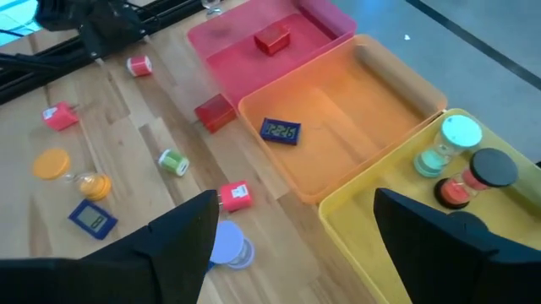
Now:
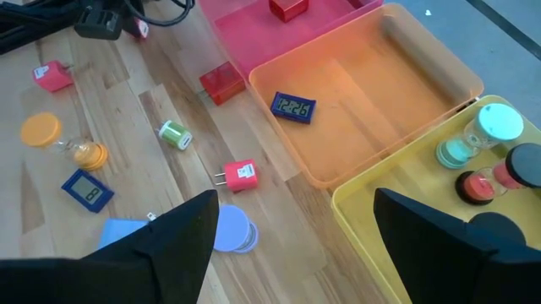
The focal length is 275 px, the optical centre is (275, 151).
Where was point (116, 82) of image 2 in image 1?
[118, 118]
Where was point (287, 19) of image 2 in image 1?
[272, 53]
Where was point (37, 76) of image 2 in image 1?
[46, 117]
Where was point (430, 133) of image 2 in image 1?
[404, 145]
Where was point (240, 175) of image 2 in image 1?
[234, 195]
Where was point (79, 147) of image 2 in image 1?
[85, 179]
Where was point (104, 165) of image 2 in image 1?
[108, 195]
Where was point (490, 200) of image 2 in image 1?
[466, 203]
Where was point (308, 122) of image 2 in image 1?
[294, 143]
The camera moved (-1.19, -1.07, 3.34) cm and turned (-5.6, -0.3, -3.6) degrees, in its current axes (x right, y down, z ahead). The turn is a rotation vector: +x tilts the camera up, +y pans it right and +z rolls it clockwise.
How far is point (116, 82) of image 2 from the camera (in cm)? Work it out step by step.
In image 1: (118, 118)
Lens distortion: small
With the camera's turn undone = (118, 118) rotated by (5.6, 0.3, 3.6) degrees = (120, 80)
Disparity in x = 120 - 116 = 4 px, too small to triangulate
Depth: about 45.9 cm
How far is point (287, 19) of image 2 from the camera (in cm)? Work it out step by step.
In image 1: (272, 53)
Lens distortion: small
With the camera's turn undone = (272, 53) rotated by (5.6, 0.3, 3.6) degrees = (281, 22)
Disparity in x = 281 - 287 = -6 px, too small to triangulate
Depth: about 48.1 cm
